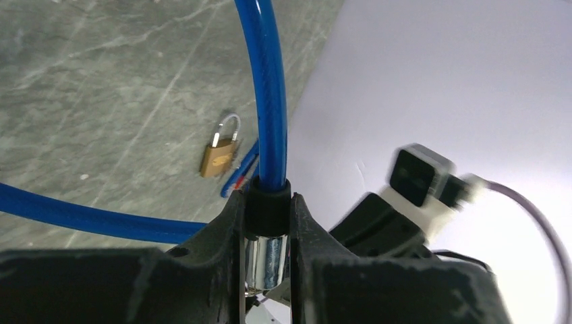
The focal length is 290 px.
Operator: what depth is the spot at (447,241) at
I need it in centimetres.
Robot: roughly 65.7 centimetres
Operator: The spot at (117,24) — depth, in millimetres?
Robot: roughly 221 millimetres
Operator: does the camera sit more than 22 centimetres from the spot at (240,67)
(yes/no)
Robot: yes
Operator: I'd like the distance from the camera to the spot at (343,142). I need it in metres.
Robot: roughly 0.711 metres
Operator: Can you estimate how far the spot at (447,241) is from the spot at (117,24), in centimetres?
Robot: roughly 72.0 centimetres
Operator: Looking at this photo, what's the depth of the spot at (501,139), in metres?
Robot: roughly 0.599 metres
